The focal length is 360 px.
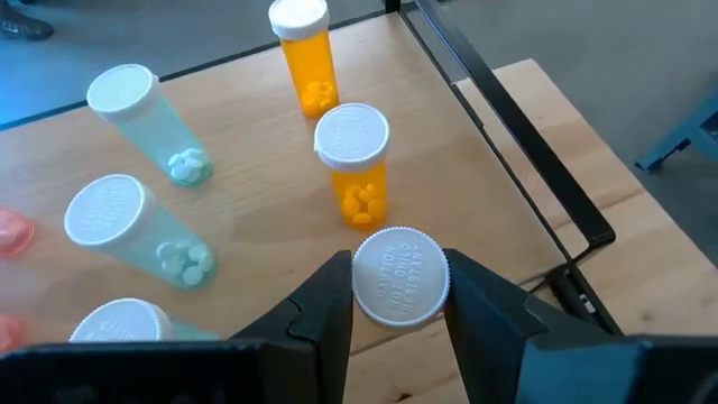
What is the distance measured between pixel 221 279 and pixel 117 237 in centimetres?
6.3

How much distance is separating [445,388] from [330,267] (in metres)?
0.24

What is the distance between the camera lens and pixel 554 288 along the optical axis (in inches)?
11.37

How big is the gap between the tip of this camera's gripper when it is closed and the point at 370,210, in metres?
0.06

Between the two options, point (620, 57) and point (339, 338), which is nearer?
point (339, 338)

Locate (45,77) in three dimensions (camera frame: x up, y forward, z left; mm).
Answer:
(610, 1766, 1574)

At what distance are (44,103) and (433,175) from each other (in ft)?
7.17

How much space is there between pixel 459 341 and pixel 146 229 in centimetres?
10.6

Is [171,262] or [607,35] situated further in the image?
[607,35]

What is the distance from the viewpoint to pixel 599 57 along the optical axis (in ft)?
4.96

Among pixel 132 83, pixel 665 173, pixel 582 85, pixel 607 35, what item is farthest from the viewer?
pixel 607 35

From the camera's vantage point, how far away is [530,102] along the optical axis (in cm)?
40.0

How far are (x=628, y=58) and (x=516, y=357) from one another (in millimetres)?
1890

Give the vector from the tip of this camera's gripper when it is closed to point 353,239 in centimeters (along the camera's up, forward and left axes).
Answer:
(0.1, 6.9, 1.7)

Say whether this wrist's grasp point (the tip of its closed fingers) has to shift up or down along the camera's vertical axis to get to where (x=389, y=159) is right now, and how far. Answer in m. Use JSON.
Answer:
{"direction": "up", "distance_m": 0.042}

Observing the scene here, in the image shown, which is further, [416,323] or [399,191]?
[399,191]

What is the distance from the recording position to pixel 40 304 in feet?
0.56

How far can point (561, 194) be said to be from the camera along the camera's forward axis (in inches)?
5.69

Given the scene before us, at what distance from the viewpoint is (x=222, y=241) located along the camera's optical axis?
0.18 metres

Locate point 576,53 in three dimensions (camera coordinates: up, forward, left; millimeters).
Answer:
(633, 1532, -888)

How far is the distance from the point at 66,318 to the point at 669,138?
5.076 ft

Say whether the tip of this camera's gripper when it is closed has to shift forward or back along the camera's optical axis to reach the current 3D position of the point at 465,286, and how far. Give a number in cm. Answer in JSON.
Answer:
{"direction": "back", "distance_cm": 2.4}

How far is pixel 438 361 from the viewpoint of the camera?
0.29 m

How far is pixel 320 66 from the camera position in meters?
0.18

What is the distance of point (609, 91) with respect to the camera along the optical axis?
56.04 inches

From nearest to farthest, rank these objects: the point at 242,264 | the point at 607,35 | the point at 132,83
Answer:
the point at 132,83 → the point at 242,264 → the point at 607,35

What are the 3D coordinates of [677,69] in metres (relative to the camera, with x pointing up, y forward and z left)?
(0.543, 1.466, -1.261)
